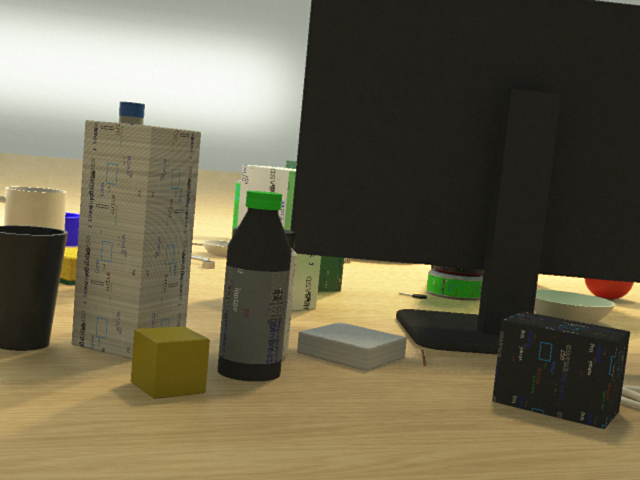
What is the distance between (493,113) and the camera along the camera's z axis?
2.921ft

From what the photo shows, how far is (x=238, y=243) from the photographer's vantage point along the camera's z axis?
656 mm

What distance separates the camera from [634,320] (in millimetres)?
1129

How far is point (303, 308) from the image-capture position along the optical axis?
0.978 metres

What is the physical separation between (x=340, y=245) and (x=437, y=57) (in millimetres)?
233

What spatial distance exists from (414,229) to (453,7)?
247 millimetres

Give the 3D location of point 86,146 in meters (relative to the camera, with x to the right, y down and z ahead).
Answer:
(-0.204, -0.082, 0.700)

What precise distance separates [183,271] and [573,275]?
0.455 m

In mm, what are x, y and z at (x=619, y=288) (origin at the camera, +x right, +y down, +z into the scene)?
(477, 77, 1273)

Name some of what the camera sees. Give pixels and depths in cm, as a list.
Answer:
- cube (169, 361): 59.6 cm
- monitor (473, 146): 89.3 cm

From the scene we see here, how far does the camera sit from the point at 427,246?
903mm

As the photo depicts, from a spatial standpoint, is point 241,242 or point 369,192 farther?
point 369,192

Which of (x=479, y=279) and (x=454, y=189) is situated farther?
(x=479, y=279)

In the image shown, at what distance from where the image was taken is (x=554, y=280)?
1476 millimetres

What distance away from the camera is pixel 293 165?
108.7cm

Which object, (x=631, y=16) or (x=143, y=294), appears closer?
(x=143, y=294)

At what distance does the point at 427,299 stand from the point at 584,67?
1.306ft

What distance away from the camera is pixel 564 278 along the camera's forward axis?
1518 millimetres
